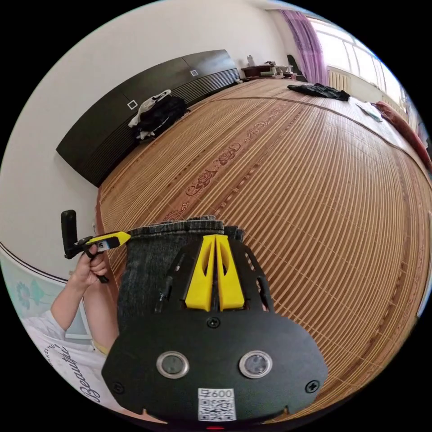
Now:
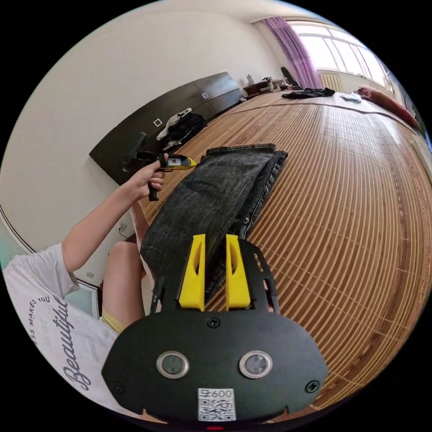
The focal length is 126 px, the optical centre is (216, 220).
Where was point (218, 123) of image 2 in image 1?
[201, 112]
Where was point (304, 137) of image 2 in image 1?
[312, 178]
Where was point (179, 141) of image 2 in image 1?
[152, 132]
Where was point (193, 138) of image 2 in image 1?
[170, 128]
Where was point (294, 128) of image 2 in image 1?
[299, 152]
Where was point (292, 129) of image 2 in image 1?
[297, 153]
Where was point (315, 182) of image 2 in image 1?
[303, 277]
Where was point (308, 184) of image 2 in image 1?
[294, 278]
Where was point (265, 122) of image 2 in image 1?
[261, 127]
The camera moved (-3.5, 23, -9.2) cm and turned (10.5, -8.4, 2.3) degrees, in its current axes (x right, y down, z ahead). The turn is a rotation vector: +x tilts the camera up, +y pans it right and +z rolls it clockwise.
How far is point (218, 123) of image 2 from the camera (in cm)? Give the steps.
In image 1: (201, 112)
Lens distortion: too large to triangulate
Estimated depth ≈ 93.0 cm
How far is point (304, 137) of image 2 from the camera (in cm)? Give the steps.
In image 1: (312, 178)
Lens distortion: too large to triangulate
Estimated depth ≈ 34.2 cm
